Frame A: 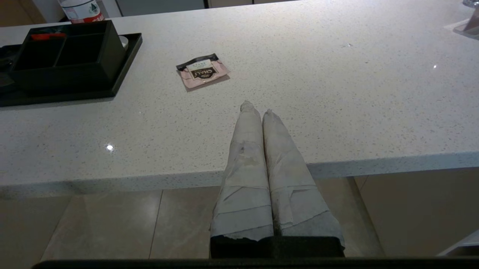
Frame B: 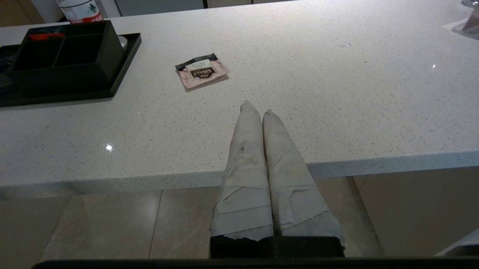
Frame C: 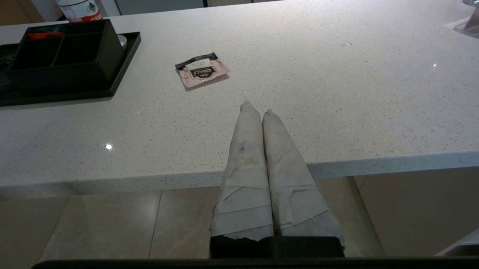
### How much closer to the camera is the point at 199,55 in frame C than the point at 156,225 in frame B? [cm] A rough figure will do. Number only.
71

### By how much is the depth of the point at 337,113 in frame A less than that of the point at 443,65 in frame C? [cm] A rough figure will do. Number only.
6

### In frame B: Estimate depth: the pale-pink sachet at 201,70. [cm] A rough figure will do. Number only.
49

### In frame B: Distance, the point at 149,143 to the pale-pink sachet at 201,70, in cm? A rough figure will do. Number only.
19

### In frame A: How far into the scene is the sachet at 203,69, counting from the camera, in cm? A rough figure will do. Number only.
49

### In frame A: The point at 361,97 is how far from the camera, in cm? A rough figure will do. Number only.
41

